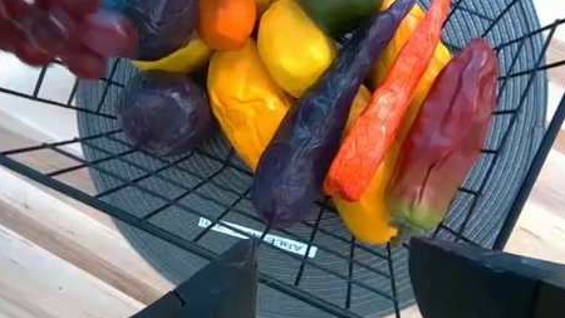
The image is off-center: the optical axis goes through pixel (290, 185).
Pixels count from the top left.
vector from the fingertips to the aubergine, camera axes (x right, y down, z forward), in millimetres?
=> (1, -58, 130)
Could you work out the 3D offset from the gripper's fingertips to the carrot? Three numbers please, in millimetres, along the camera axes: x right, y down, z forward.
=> (44, -69, 136)
